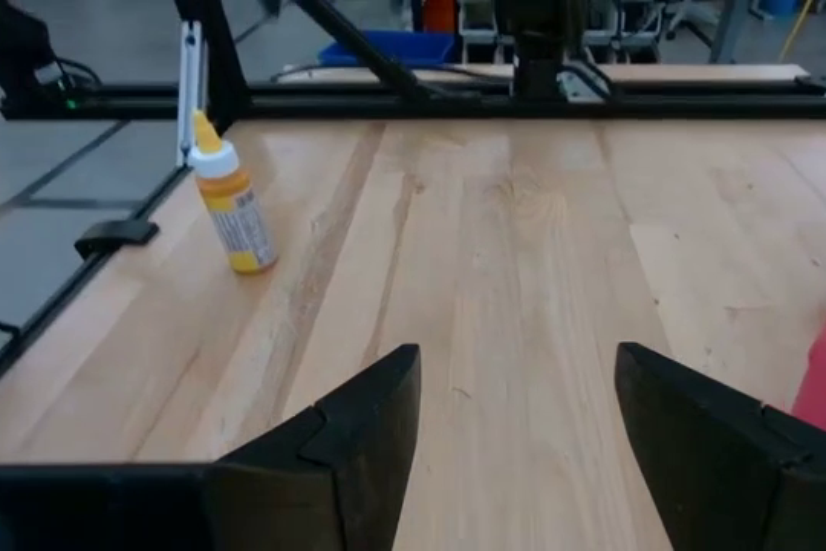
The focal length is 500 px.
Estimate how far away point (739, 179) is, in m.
0.470
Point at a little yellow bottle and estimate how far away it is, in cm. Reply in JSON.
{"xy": [227, 193], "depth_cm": 33.2}
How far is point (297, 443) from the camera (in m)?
0.062
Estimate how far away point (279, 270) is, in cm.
38.0
